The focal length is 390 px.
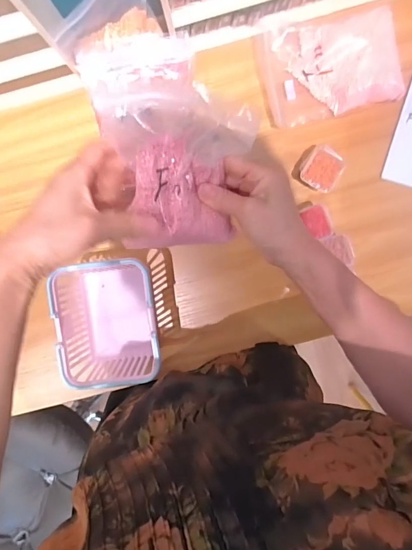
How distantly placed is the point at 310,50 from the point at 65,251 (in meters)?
0.428

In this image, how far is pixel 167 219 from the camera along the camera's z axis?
360 mm

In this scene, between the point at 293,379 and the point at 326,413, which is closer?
the point at 326,413

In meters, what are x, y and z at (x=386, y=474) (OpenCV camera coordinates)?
(0.106, 0.117, 0.230)

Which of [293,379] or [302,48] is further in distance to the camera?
[302,48]

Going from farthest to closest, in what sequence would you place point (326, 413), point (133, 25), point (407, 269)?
point (407, 269) > point (133, 25) > point (326, 413)

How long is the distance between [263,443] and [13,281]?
0.727 feet

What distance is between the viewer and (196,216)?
1.217ft

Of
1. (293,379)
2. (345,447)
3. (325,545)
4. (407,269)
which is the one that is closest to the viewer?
(325,545)

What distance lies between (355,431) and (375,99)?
439 mm

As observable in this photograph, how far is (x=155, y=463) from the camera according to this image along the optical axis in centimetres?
29.9

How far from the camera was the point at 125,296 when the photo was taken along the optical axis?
1.878 feet

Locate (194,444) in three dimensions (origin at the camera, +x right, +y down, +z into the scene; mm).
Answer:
(-9, 133, 309)

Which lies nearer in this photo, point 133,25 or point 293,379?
point 293,379

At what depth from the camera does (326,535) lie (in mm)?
192

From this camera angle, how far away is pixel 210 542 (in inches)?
8.38

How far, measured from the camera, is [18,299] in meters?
0.307

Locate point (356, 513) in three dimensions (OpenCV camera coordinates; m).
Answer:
(0.075, 0.120, 0.197)

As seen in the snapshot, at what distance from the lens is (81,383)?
503mm

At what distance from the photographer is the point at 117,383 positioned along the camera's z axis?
1.652 ft

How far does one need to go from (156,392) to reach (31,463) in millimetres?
552

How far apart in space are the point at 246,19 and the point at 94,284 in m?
0.411

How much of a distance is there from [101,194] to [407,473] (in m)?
0.344
